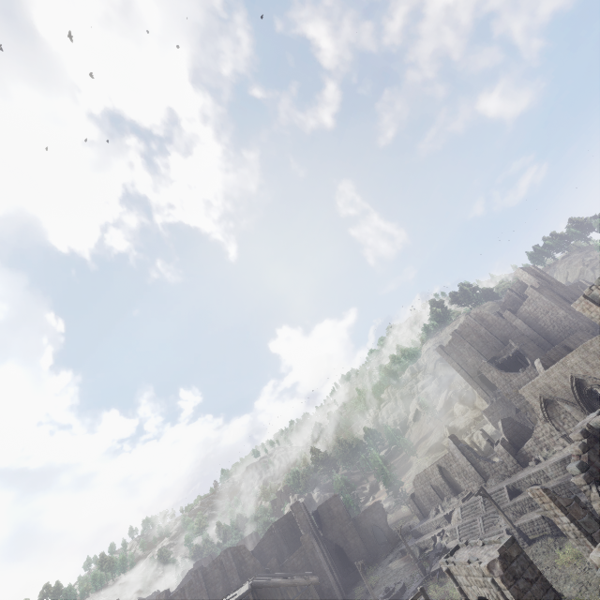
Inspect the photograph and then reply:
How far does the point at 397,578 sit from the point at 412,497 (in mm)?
11966

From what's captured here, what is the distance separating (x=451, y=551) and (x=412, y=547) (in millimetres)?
26382

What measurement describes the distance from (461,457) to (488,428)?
30.0 m

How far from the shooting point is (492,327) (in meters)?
51.8

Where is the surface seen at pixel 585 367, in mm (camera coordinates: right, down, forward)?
(24845, 5915, 26109)

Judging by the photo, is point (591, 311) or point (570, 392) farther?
point (570, 392)

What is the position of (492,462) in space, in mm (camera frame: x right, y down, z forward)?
(22878, 19315, 35625)

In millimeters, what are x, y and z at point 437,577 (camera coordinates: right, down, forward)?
(13663, 27652, 29844)

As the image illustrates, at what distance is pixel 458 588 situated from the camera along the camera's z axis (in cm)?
1812

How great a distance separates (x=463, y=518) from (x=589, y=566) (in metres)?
17.1

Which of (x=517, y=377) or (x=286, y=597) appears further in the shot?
(x=517, y=377)

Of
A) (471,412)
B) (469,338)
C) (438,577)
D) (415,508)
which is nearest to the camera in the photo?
(438,577)

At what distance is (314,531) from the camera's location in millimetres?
44125

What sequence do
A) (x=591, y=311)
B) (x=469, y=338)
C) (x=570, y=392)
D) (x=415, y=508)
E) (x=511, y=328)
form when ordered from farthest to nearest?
(x=469, y=338), (x=511, y=328), (x=415, y=508), (x=570, y=392), (x=591, y=311)

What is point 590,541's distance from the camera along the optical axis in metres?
14.5

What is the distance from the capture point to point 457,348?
57.7m

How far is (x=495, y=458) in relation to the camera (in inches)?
1914

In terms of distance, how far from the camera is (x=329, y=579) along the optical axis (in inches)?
1446

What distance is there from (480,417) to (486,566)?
2682 inches

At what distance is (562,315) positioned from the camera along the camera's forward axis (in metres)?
43.3

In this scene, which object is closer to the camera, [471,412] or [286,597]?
[286,597]

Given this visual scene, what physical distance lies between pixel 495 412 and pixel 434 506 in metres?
18.6

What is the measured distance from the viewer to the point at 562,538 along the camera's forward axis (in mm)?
23672
